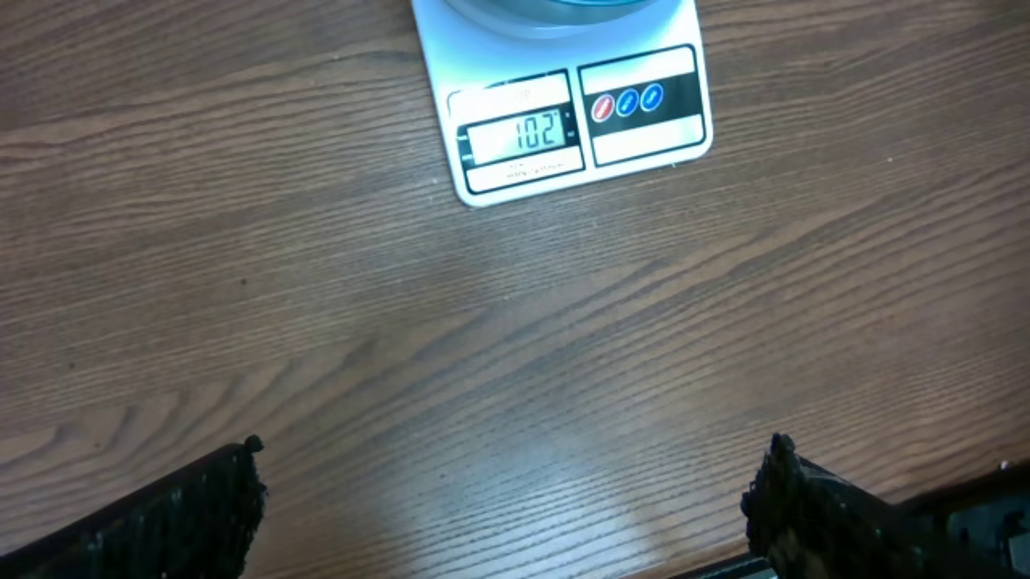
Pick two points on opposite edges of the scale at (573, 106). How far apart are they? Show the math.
Actual size ≈ 15.2 cm
Edges: (436, 106), (702, 47)
Size in pixels = √((702 − 436)² + (106 − 47)²) = 272 px
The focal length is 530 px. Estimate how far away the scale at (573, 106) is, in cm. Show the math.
Distance from the camera = focal length × actual size / size in pixels = 530 × 15.2 / 272 = 29.6 cm
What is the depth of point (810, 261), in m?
0.332
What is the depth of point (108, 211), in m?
0.289
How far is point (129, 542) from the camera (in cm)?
6.5
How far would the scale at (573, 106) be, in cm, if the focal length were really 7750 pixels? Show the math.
Distance from the camera = focal length × actual size / size in pixels = 7750 × 15.2 / 272 = 433.1 cm
